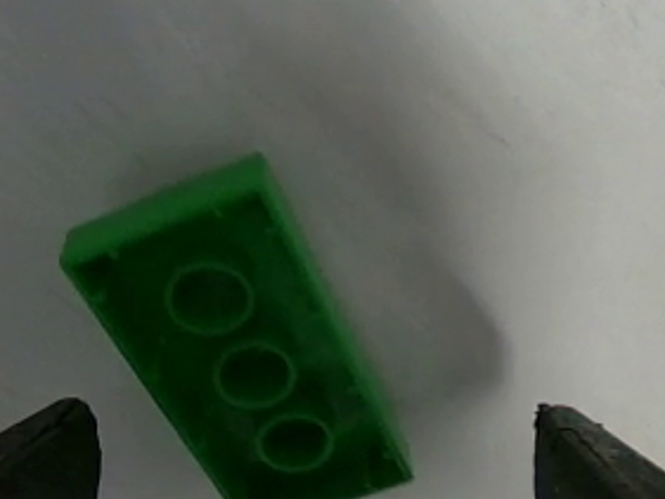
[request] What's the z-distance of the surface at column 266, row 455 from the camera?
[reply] 15.6 cm
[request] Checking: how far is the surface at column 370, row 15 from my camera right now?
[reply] 13.0 cm
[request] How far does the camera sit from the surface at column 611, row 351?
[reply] 16.4 cm
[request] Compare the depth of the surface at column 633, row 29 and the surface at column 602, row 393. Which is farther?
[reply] the surface at column 602, row 393
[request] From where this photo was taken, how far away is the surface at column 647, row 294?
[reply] 15.8 cm
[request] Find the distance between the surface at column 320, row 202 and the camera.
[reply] 14.4 cm
